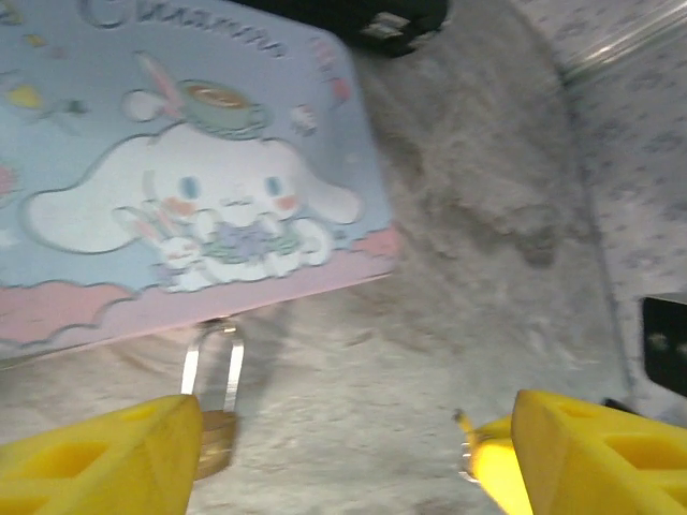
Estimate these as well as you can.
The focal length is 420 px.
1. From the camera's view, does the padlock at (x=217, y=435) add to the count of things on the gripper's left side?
yes
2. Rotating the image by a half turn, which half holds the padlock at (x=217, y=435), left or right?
right
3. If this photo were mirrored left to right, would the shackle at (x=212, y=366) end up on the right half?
yes
